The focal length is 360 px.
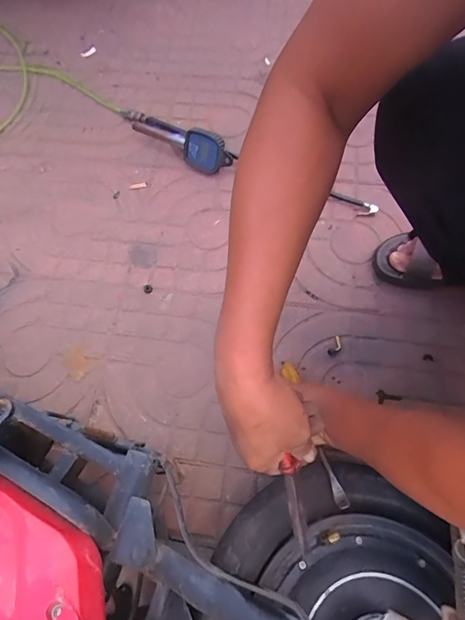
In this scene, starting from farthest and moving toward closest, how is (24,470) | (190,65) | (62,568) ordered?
(190,65)
(24,470)
(62,568)

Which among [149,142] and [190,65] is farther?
[190,65]

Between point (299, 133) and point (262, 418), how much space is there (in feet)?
0.740

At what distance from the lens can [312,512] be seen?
43.0 cm

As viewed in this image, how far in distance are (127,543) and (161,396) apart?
0.919 ft

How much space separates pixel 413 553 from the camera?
1.318 feet

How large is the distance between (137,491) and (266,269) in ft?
1.065

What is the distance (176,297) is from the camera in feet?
2.323

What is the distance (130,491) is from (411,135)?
51.5cm

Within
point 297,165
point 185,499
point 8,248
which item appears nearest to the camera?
point 297,165

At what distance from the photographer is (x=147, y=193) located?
0.798m

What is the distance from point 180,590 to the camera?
1.149 feet

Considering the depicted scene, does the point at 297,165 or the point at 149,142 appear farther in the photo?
the point at 149,142

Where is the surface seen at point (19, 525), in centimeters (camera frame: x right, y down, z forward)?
(-19.6, 19.8, 33.4)

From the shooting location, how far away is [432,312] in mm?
685

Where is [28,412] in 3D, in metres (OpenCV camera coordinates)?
(-0.273, 0.137, 0.482)

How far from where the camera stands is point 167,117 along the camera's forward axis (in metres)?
0.895

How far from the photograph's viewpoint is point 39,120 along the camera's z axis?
91.2 centimetres

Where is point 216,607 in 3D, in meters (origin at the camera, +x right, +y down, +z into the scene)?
(-0.015, 0.269, 0.332)

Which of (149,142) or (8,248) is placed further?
(149,142)

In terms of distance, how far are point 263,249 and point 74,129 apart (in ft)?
2.753

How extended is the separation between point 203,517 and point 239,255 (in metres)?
0.462

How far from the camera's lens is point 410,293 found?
697 millimetres
